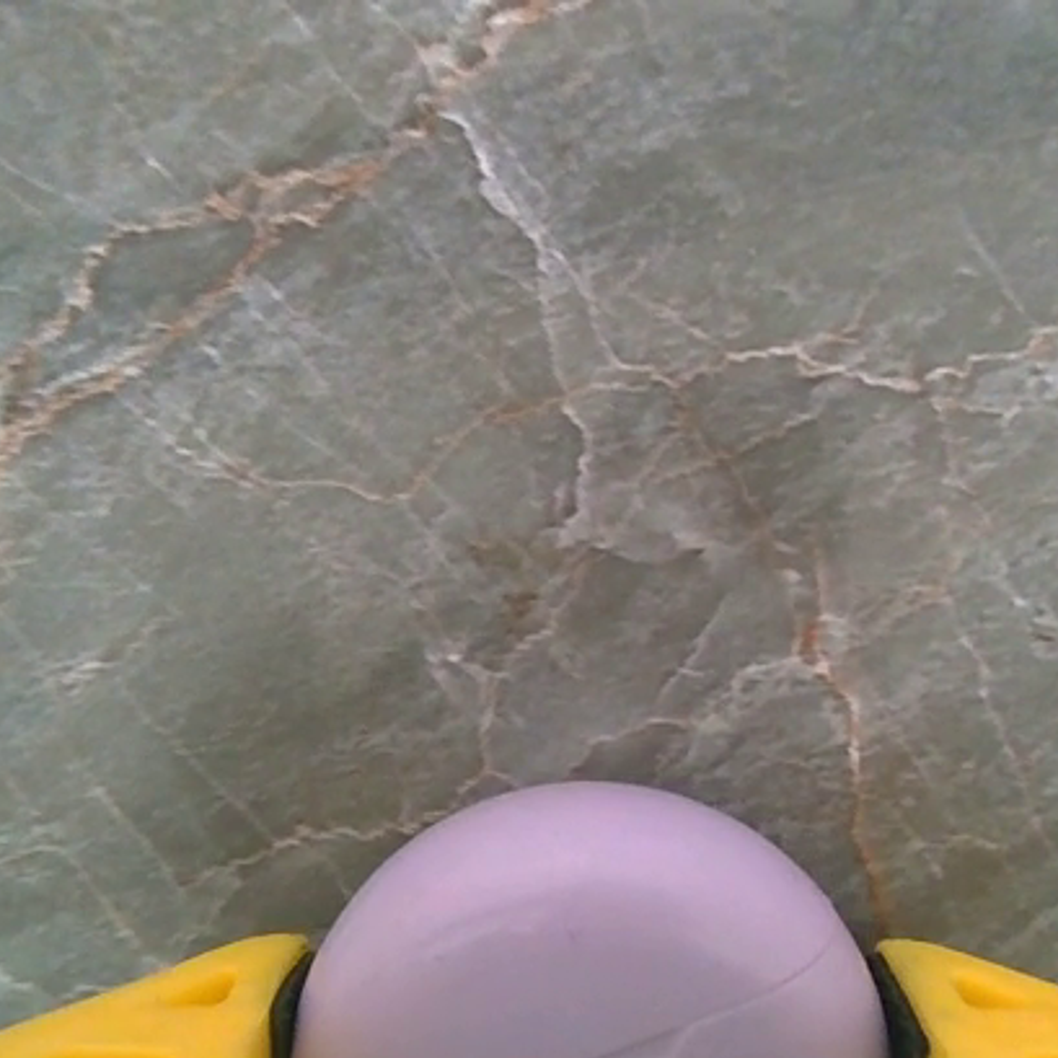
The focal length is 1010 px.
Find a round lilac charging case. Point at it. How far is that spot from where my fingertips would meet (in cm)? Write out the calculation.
Where the fingertips would meet: pixel (604, 992), depth ≈ 9.3 cm
Round lilac charging case: pixel (593, 1020), depth ≈ 7.3 cm
Forward = object depth - fingertip depth = 7.3 - 9.3 = -2.0 cm
Right of the fingertips ≈ -0.1 cm
Down from the fingertips ≈ -0.6 cm
Total distance = sqrt(forward^2 + right^2 + down^2) = sqrt((-2.0)^2 + (-0.1)^2 + (-0.6)^2) = 2.1 cm
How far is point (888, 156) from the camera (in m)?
0.087
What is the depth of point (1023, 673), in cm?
9.1
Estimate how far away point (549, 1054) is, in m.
0.073
